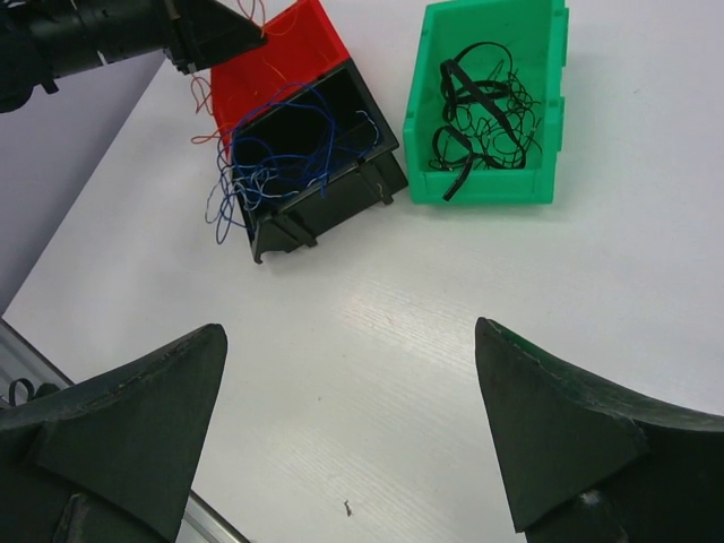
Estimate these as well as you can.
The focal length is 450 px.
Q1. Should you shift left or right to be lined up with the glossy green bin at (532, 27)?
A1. right

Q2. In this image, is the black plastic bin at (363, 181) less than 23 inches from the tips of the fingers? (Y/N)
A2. Y

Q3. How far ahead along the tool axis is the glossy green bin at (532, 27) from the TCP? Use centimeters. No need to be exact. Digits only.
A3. 34

